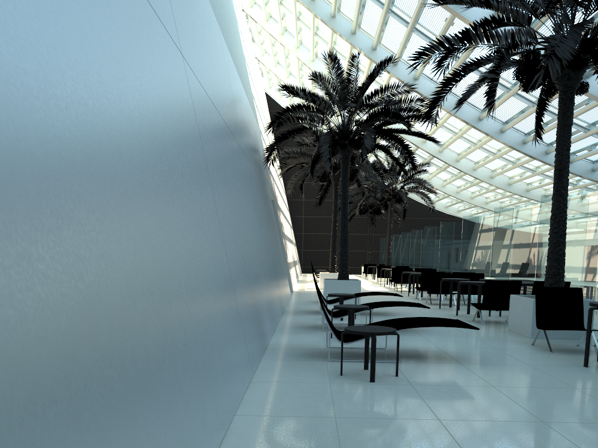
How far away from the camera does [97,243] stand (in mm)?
2155

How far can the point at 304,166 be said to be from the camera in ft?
67.4

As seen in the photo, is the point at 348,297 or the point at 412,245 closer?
the point at 348,297

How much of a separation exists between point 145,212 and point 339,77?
462 inches

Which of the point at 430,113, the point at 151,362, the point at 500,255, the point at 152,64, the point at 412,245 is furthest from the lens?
the point at 412,245

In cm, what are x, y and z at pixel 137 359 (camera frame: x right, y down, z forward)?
(-71, 59, 224)

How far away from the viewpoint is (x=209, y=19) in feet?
30.5

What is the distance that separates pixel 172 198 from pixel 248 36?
2664cm

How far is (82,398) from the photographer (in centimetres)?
167

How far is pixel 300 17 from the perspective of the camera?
24.8m

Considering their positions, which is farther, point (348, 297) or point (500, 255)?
point (500, 255)

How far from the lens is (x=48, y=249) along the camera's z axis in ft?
5.67

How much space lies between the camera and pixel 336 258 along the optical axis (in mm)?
20498

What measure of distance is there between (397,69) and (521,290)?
432 inches

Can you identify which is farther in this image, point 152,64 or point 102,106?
point 152,64

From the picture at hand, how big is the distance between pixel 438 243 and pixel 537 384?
1722 centimetres

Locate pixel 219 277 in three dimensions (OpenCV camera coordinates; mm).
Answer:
(-716, 481, 4727)

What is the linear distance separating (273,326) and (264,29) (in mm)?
21895

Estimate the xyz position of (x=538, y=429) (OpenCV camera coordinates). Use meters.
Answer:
(1.80, 1.53, 3.70)

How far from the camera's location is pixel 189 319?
329 centimetres

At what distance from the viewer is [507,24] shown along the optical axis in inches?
378

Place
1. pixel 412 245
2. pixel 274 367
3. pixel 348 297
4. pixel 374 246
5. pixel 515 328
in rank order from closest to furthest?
1. pixel 274 367
2. pixel 515 328
3. pixel 348 297
4. pixel 412 245
5. pixel 374 246

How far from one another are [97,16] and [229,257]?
9.73ft
